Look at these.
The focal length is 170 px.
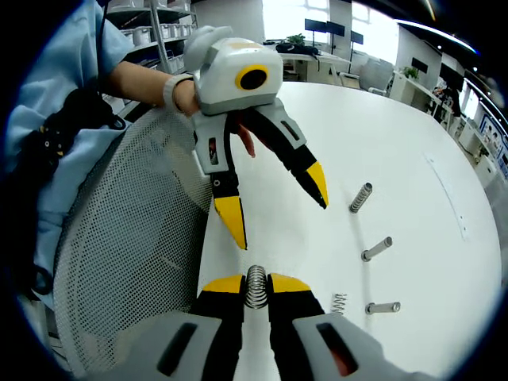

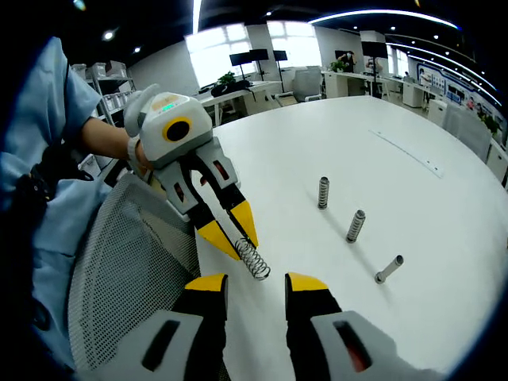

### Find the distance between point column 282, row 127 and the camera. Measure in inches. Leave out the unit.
21.9

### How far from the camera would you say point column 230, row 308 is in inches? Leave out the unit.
7.2

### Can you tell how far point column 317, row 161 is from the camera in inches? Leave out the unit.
14.6

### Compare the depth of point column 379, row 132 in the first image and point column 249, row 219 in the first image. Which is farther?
point column 379, row 132 in the first image

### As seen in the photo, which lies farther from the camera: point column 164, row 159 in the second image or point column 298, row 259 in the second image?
point column 298, row 259 in the second image

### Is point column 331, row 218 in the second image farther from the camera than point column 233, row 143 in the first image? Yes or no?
no

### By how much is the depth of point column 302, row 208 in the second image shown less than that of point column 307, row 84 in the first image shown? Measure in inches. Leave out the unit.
11.6

